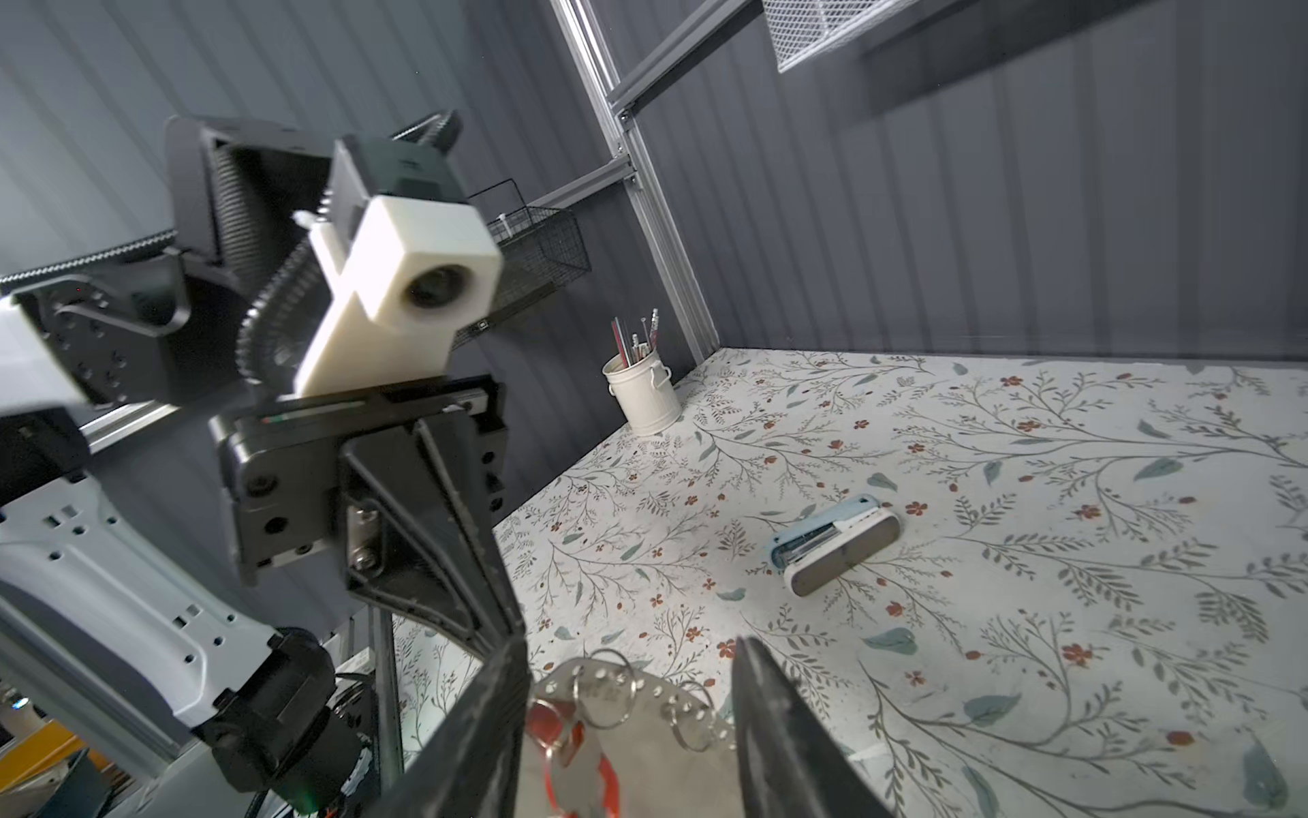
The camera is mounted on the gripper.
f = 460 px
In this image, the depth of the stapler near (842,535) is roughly 37.8cm.
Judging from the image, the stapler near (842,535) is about 9.9cm long.
